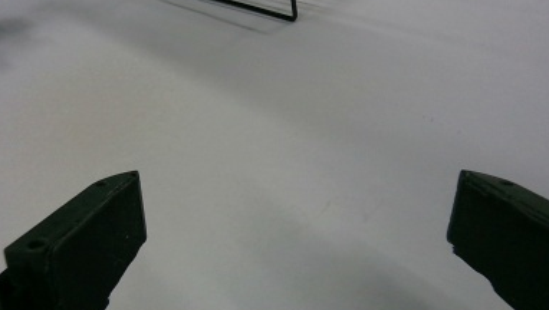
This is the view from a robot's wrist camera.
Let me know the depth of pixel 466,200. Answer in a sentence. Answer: It's 8.3 cm away.
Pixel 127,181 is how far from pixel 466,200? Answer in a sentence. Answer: I get 8.9 cm.
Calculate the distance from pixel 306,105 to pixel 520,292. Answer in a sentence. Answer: It comes to 14.8 cm.
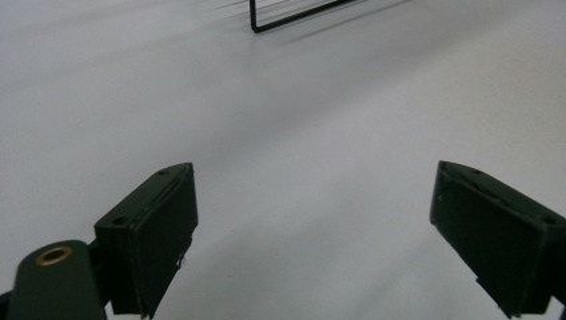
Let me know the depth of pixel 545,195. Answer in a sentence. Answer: It's 15.2 cm away.
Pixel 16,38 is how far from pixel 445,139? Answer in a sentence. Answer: I get 30.3 cm.
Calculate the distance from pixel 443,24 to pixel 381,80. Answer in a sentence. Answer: It comes to 11.1 cm.
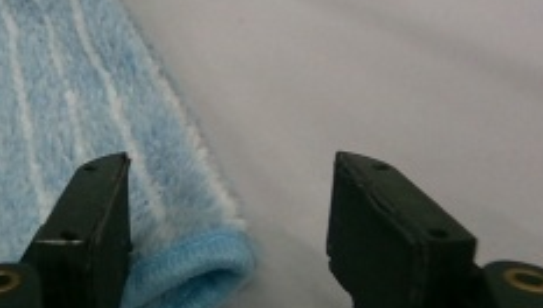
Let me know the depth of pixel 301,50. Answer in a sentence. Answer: It's 17.3 cm away.
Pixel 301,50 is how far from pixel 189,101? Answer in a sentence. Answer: I get 4.1 cm.
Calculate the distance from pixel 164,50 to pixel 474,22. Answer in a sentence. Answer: It comes to 10.3 cm.
